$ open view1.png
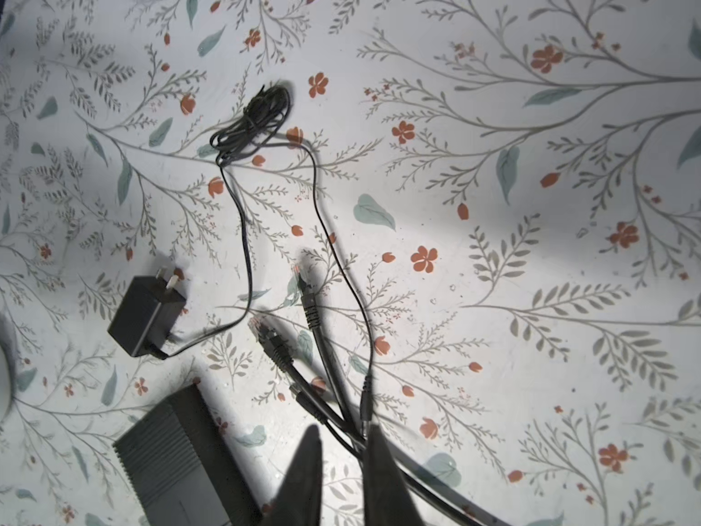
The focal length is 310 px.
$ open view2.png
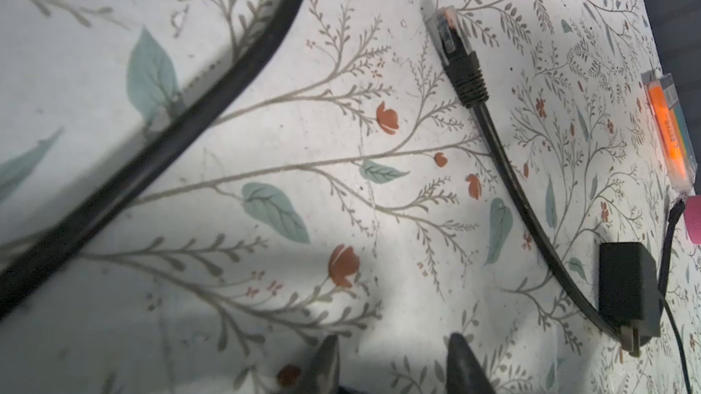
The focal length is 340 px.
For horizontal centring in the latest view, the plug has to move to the left.
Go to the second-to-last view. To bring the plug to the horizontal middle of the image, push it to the right.
